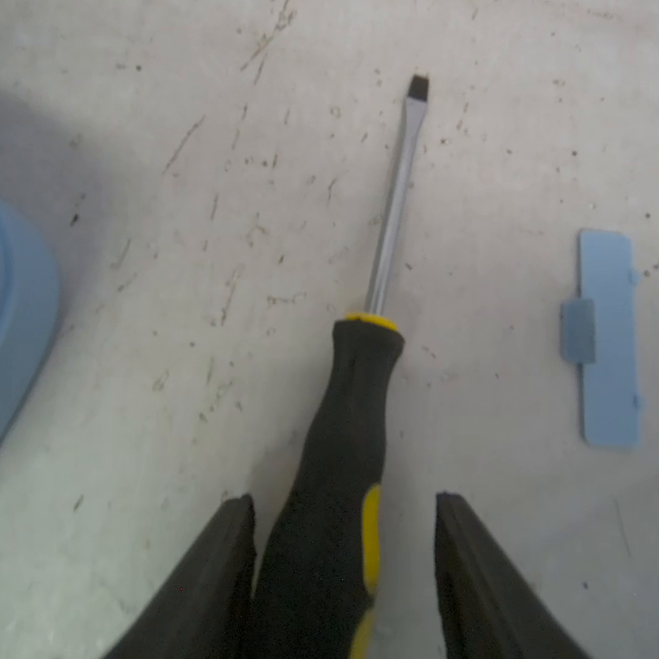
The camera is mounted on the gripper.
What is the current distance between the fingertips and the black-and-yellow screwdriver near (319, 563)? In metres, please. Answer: approx 0.014 m
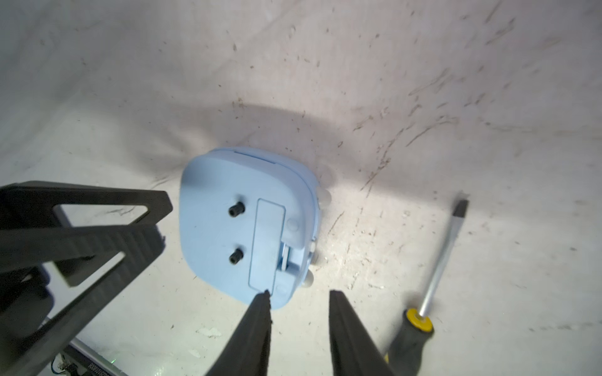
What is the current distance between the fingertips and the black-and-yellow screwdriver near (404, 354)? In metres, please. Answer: approx 0.092 m
